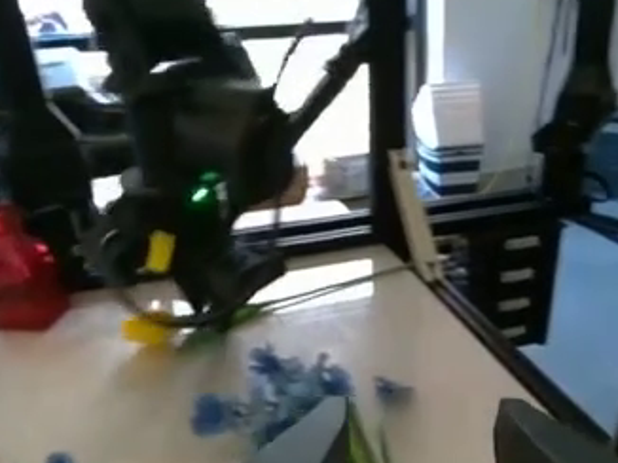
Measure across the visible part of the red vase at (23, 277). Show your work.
Actual size ≈ 11.3 cm
Endpoints: (9, 206), (34, 329)
Apparent size = sqrt((34 - 9)^2 + (329 - 206)^2) = 126 px
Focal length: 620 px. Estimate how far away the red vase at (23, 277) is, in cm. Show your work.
Depth = focal length * actual size / apparent size = 620 * 11.3 / 126 = 55.6 cm
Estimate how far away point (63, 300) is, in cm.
58.8
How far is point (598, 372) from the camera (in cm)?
193.4
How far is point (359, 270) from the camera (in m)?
0.661
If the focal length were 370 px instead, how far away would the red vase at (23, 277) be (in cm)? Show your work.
Depth = focal length * actual size / apparent size = 370 * 11.3 / 126 = 33.2 cm
